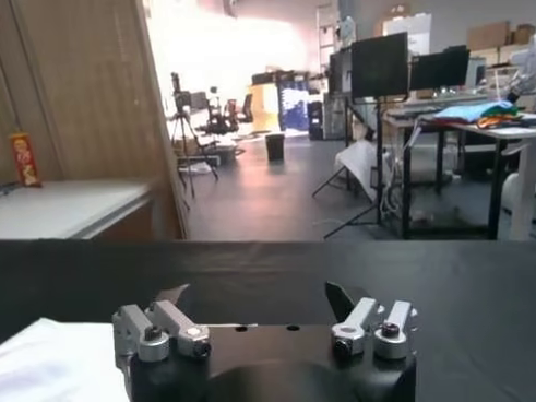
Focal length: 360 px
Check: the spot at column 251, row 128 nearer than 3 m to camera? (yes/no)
No
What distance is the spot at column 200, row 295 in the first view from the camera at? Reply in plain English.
In camera coordinates, the spot at column 200, row 295 in the first view has a depth of 0.50 m.
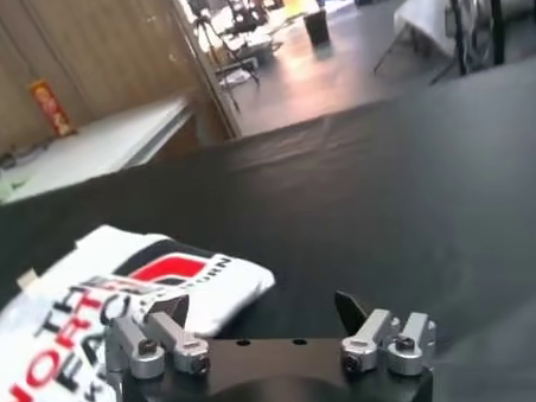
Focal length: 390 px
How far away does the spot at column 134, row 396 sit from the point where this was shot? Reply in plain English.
In camera coordinates, the spot at column 134, row 396 has a depth of 0.14 m.
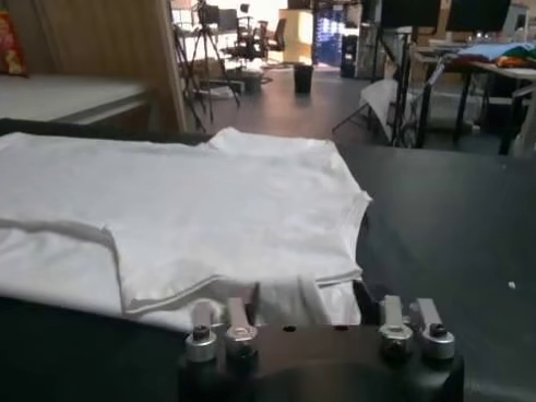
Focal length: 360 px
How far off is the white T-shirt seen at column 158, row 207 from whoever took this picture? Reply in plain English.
The z-distance from the camera to the white T-shirt seen at column 158, row 207 is 0.36 m.
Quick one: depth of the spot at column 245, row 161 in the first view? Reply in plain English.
The depth of the spot at column 245, row 161 in the first view is 5.44 m.
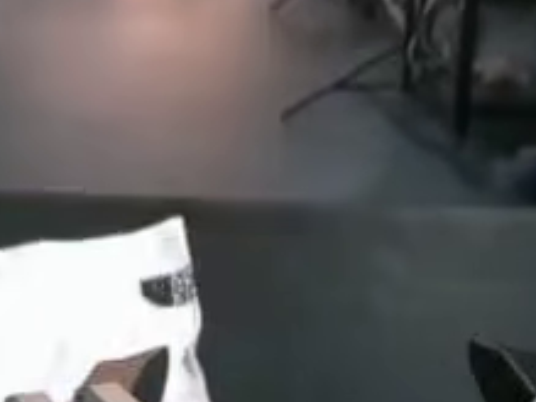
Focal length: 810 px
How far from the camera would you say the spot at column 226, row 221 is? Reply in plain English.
Looking through the camera, the spot at column 226, row 221 is about 0.45 m away.
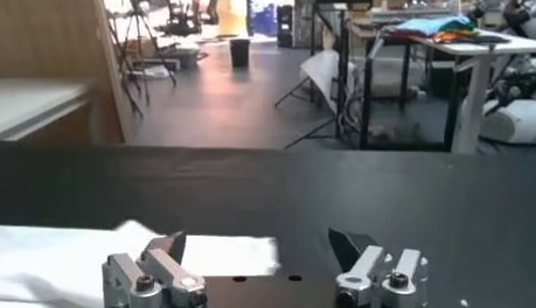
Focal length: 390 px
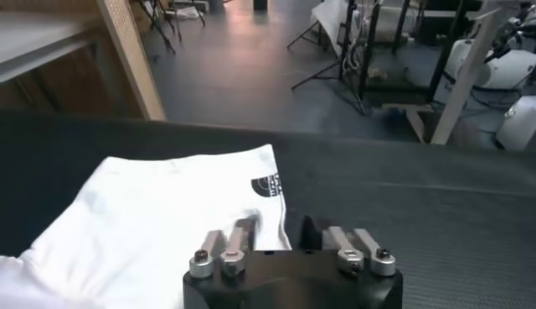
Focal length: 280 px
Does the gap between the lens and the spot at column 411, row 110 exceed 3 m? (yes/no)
No
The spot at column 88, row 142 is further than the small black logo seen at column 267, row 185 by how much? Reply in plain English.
The spot at column 88, row 142 is farther from the camera than the small black logo seen at column 267, row 185 by 0.06 m.
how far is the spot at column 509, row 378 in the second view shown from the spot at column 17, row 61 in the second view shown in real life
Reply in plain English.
The spot at column 17, row 61 in the second view shown and the spot at column 509, row 378 in the second view shown sit about 1.84 m from each other.
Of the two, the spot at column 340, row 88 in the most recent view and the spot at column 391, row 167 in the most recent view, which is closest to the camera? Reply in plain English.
Between the spot at column 340, row 88 in the most recent view and the spot at column 391, row 167 in the most recent view, the one more in the foreground is the spot at column 391, row 167 in the most recent view.
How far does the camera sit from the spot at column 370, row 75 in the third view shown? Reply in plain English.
The distance from the camera to the spot at column 370, row 75 in the third view shown is 6.05 m.
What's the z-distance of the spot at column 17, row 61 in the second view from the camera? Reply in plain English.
Along the camera's viewing axis, the spot at column 17, row 61 in the second view is 1.50 m out.
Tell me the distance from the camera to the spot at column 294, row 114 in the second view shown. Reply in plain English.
Relative to the camera, the spot at column 294, row 114 in the second view shown sits at a depth of 3.14 m.
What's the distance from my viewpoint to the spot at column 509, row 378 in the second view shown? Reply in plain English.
The z-distance from the camera to the spot at column 509, row 378 in the second view shown is 0.20 m.
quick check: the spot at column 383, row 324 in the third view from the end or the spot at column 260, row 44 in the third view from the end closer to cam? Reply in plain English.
Of the spot at column 383, row 324 in the third view from the end and the spot at column 260, row 44 in the third view from the end, the shallower in depth is the spot at column 383, row 324 in the third view from the end.
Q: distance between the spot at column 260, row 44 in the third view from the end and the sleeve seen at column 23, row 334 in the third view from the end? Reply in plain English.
The vector from the spot at column 260, row 44 in the third view from the end to the sleeve seen at column 23, row 334 in the third view from the end has a length of 2.66 m.
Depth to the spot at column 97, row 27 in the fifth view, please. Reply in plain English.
The estimated depth of the spot at column 97, row 27 in the fifth view from the camera is 1.11 m.
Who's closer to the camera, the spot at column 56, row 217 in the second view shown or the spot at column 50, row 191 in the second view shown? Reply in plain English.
The spot at column 56, row 217 in the second view shown and the spot at column 50, row 191 in the second view shown differ in depth, and the closer of them is the spot at column 56, row 217 in the second view shown.
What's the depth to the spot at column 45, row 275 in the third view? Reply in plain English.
In camera coordinates, the spot at column 45, row 275 in the third view has a depth of 0.29 m.
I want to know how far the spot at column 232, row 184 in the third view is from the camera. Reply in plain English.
Judging by eye, the spot at column 232, row 184 in the third view is 0.41 m from the camera.
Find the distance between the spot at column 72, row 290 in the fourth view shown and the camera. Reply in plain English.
Looking through the camera, the spot at column 72, row 290 in the fourth view shown is about 0.41 m away.
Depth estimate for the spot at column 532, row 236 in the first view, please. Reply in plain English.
The spot at column 532, row 236 in the first view has a depth from the camera of 2.26 m.
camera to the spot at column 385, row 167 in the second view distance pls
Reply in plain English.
The spot at column 385, row 167 in the second view appears at a camera distance of 0.41 m.
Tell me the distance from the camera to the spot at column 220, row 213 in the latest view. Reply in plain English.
Judging by eye, the spot at column 220, row 213 in the latest view is 0.23 m from the camera.
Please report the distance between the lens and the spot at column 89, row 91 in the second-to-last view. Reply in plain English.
The distance between the camera and the spot at column 89, row 91 in the second-to-last view comes out to 1.20 m.
